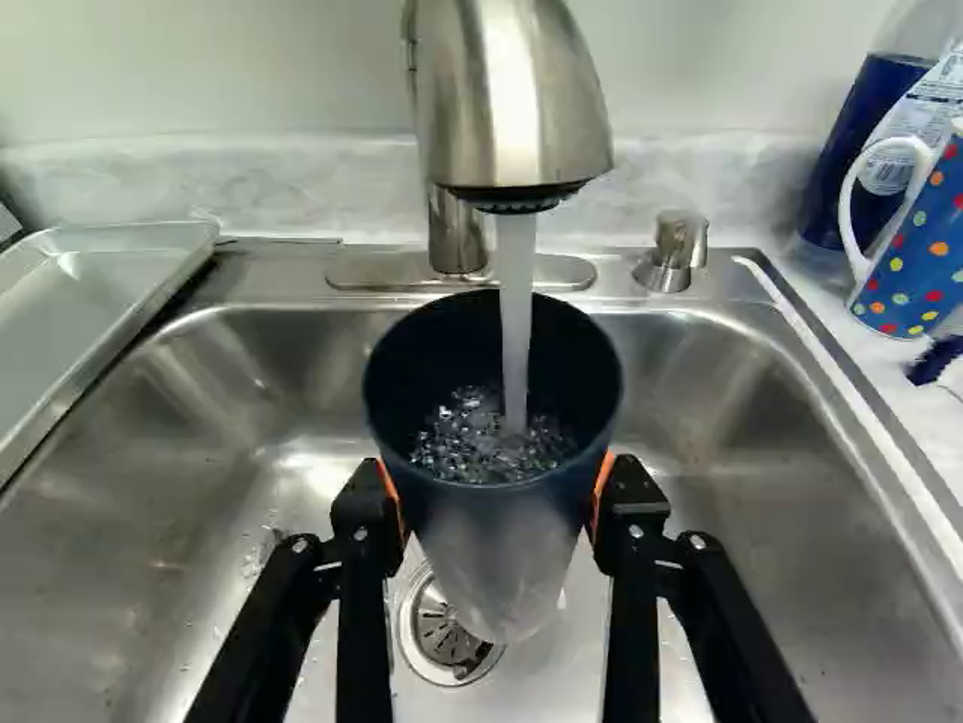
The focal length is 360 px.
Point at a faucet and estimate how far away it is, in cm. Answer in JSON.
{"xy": [513, 134], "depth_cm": 8.1}
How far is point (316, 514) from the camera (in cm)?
38.3
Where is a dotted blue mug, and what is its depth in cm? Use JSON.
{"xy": [900, 294], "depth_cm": 24.8}
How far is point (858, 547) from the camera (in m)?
0.19
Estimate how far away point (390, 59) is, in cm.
31.1
